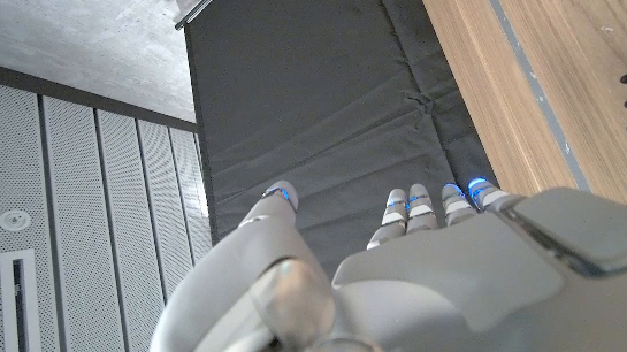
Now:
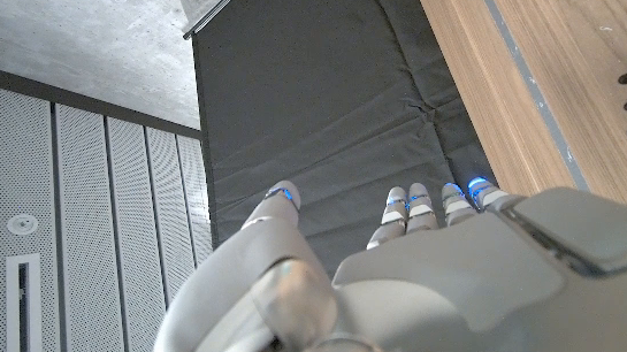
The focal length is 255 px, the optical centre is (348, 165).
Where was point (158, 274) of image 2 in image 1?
[155, 269]
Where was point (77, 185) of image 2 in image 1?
[69, 179]
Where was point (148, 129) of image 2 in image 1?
[141, 122]
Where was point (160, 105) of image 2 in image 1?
[152, 97]
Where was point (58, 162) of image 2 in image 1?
[48, 156]
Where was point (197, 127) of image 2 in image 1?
[190, 119]
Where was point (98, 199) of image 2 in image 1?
[91, 193]
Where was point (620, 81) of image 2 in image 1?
[622, 80]
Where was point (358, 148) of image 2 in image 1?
[356, 141]
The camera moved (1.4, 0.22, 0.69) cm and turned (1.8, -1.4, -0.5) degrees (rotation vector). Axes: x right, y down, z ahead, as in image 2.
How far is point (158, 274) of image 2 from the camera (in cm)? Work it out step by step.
Same point in image 1: (155, 269)
Lens distortion: small, but non-square pixels can throw off triangulation
Depth by eye ≈ 132.5 cm
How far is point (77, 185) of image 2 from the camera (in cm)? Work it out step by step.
Same point in image 1: (69, 179)
Lens distortion: small
Without the rotation = (69, 179) rotated by (-1.8, 1.4, 0.5) degrees = (82, 184)
Disparity in x = 82 - 77 = 5 px, too small to triangulate
Depth by eye ≈ 115.5 cm
